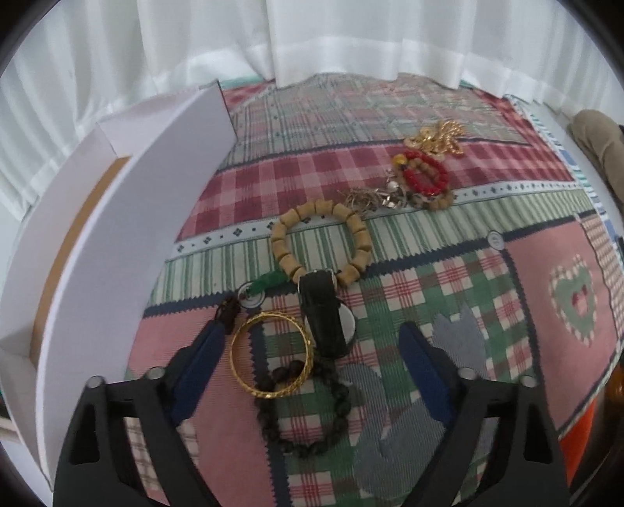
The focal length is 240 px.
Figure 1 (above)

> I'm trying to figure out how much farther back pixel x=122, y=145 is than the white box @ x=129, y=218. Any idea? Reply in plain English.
It's 14.9 cm deeper.
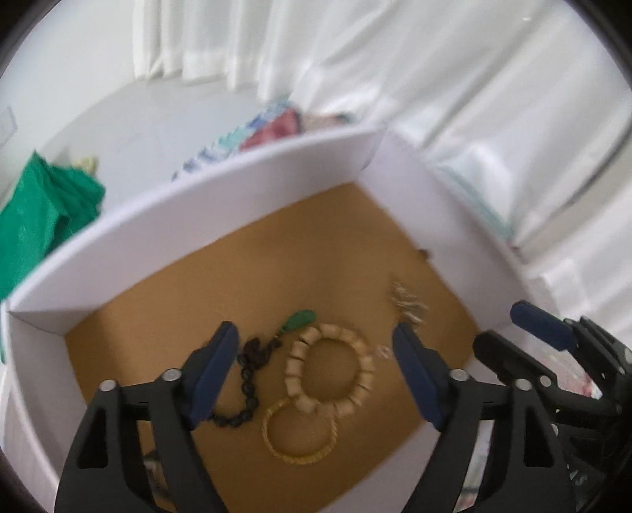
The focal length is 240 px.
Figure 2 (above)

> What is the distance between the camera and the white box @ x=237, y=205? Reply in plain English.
It's roughly 22.0 cm from the lens.
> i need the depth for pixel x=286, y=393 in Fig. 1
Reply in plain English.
It's about 15.2 cm away.
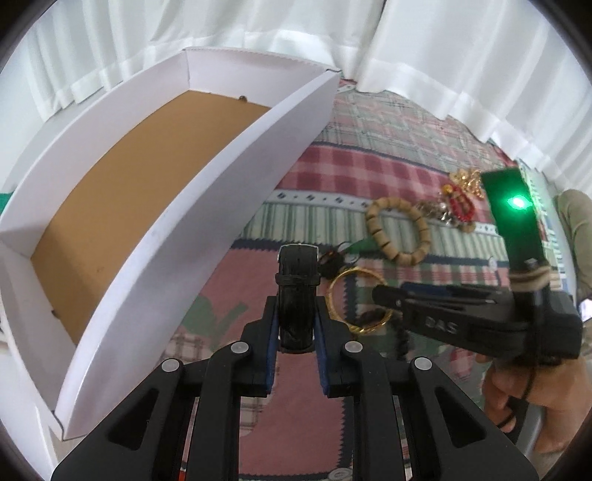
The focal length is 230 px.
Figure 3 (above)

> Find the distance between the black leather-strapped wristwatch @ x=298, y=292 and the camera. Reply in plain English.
The depth is 9.9 cm.
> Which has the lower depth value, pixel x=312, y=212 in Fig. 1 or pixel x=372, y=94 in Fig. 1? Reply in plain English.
I'd say pixel x=312, y=212 in Fig. 1.
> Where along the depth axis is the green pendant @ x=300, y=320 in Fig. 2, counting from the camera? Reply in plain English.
It's about 22.2 cm away.
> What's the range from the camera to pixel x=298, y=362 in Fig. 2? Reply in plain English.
About 19.6 cm from the camera.
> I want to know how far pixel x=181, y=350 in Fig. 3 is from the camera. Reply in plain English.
It's roughly 17.0 cm from the lens.
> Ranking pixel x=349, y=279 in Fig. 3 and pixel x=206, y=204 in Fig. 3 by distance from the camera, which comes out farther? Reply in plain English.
Pixel x=349, y=279 in Fig. 3 is more distant.
